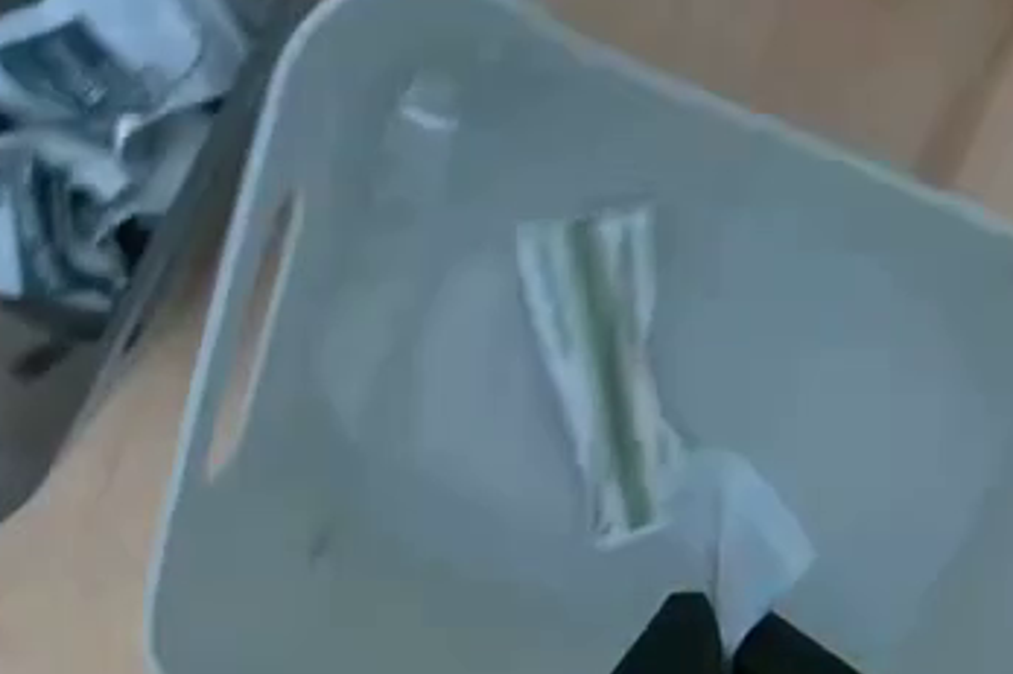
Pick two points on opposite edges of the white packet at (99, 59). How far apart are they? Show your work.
Actual size ~ 4.9 cm
Endpoints: (2, 106), (223, 1)
Size in pixels = sqrt((223 - 2)**2 + (106 - 1)**2) = 245 px
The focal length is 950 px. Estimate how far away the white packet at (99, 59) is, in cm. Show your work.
Depth = focal length * actual size / size in pixels = 950 * 4.9 / 245 = 19.0 cm
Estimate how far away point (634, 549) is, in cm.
25.3
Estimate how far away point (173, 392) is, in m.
0.225
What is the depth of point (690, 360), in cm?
23.2
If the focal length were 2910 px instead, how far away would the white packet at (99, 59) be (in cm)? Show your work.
Depth = focal length * actual size / size in pixels = 2910 * 4.9 / 245 = 58.2 cm
